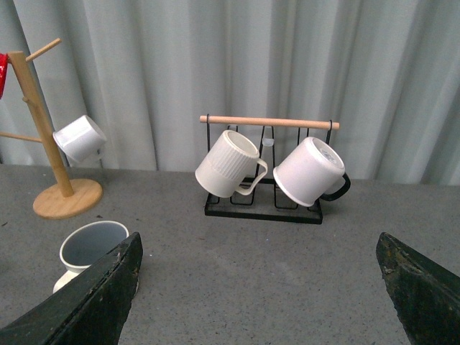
How much does the wrist need to advance for the fingertips to be even with the cup near (232, 158)?
Answer:
34 centimeters
